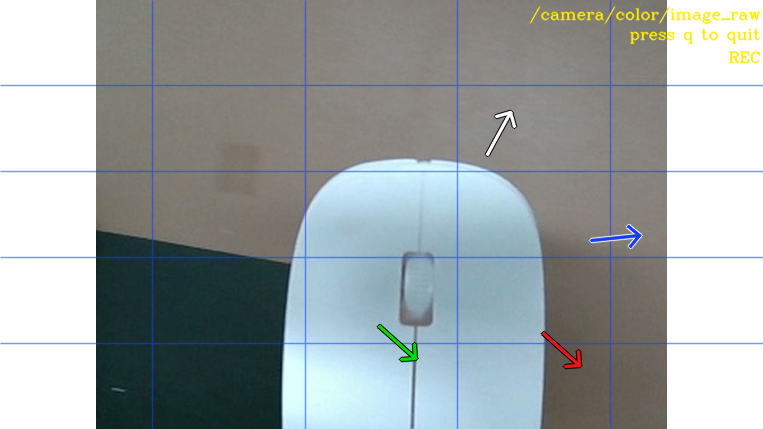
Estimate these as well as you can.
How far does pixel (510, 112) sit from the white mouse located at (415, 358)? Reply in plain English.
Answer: ~9.4 inches
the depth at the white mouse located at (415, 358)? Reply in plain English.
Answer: Around 5.3 inches.
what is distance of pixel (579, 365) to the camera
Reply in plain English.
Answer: The depth is 13.7 inches.
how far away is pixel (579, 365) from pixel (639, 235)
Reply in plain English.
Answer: It comes to 3.3 inches.
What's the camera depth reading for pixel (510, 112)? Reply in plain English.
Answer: About 13.6 inches.
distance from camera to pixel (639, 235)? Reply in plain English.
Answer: Close to 13.3 inches.
